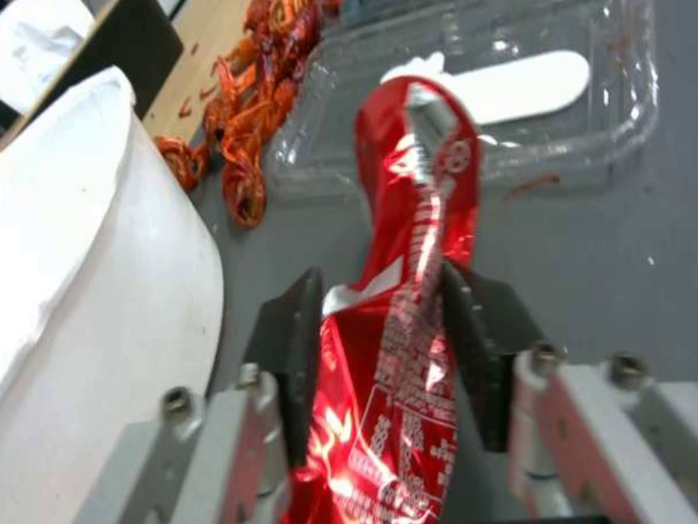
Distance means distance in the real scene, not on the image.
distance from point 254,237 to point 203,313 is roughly 2 inches
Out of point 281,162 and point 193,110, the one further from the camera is point 193,110.
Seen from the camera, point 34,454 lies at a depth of 5 inches.
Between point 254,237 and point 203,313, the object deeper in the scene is point 254,237.
